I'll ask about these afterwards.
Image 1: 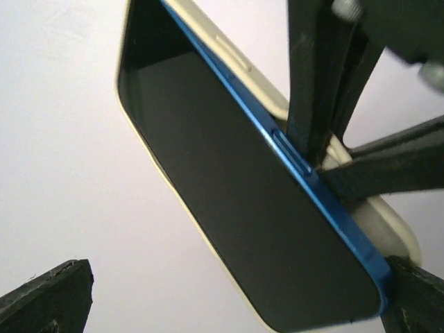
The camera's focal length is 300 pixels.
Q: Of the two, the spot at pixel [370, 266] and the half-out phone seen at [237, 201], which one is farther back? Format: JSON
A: {"estimate": "half-out phone seen at [237, 201]"}
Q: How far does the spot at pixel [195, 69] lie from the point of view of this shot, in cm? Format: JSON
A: {"estimate_cm": 10.7}
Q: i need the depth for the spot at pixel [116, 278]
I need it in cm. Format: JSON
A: {"estimate_cm": 44.9}
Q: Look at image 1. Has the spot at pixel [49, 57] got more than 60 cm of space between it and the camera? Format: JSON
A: {"estimate": false}
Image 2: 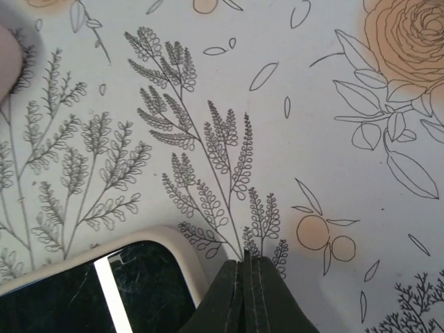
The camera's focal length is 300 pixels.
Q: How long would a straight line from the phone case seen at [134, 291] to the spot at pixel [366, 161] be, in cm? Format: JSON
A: {"estimate_cm": 8.6}
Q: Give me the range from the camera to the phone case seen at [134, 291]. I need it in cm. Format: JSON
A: {"estimate_cm": 9.6}
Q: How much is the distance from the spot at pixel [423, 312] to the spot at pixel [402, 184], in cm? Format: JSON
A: {"estimate_cm": 4.1}
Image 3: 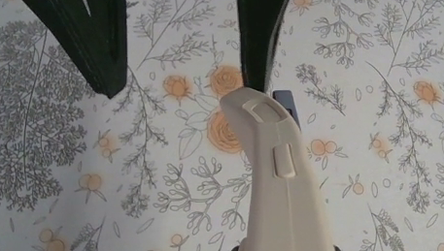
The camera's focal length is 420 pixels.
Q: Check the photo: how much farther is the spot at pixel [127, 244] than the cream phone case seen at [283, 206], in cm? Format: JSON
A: {"estimate_cm": 20.8}
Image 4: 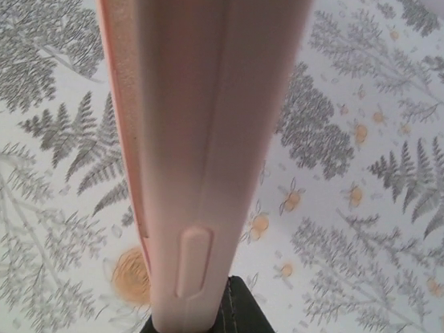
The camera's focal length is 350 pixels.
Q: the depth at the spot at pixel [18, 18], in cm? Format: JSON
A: {"estimate_cm": 24.7}
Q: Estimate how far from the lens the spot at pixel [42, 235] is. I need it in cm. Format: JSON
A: {"estimate_cm": 22.3}
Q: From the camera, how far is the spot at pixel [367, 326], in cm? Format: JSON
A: {"estimate_cm": 28.5}
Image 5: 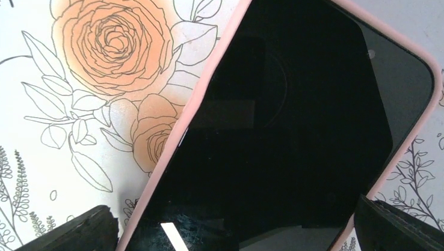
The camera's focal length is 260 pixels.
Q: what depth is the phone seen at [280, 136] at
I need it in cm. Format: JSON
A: {"estimate_cm": 9.6}
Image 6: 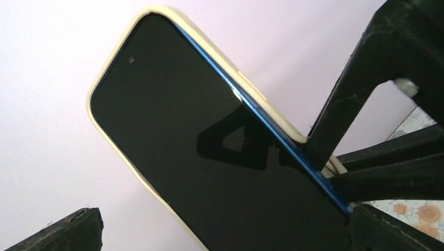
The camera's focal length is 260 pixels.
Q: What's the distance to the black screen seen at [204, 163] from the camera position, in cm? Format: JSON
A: {"estimate_cm": 11.9}
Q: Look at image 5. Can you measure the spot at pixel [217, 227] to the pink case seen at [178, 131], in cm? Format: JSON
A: {"estimate_cm": 4.1}
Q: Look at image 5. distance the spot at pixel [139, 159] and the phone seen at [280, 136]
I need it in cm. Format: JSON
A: {"estimate_cm": 5.4}
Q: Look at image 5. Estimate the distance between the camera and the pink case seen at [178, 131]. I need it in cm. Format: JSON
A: {"estimate_cm": 9.7}
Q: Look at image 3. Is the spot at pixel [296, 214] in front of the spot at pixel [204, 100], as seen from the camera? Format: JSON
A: {"estimate": true}
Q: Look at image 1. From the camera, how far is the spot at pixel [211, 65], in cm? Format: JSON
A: {"estimate_cm": 10.0}
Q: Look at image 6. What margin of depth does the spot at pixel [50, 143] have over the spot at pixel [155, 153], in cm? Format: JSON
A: {"estimate_cm": 19.8}
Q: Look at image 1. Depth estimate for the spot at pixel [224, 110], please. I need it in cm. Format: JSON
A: {"estimate_cm": 10.5}
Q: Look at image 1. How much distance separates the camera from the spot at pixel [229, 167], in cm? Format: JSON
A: {"estimate_cm": 11.6}
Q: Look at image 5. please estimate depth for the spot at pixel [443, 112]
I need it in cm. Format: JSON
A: {"estimate_cm": 9.7}
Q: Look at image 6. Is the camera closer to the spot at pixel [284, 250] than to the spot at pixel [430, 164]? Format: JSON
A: {"estimate": false}
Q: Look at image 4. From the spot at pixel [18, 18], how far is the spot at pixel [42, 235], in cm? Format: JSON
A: {"estimate_cm": 16.1}
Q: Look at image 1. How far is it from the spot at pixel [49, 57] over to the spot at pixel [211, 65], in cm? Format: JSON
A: {"estimate_cm": 40.7}
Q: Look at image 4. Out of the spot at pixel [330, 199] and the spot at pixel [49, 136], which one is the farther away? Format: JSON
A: {"estimate": "spot at pixel [330, 199]"}
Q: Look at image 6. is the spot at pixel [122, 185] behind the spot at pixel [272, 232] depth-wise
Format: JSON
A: {"estimate": true}
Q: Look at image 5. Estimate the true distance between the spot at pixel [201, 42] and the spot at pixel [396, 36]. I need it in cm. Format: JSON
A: {"estimate_cm": 7.1}
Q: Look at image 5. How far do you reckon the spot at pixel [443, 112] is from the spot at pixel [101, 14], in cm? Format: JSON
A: {"estimate_cm": 13.3}
